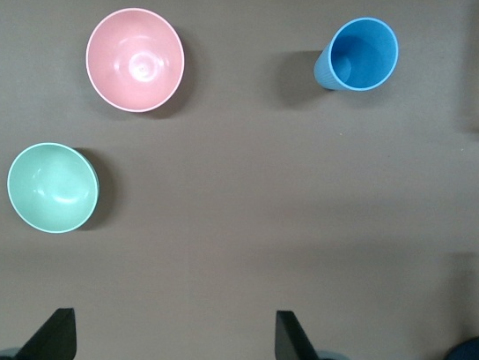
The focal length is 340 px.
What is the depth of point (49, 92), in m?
0.528
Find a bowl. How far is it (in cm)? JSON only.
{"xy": [135, 50], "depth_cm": 49.9}
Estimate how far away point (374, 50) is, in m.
0.437
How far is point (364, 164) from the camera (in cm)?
53.0
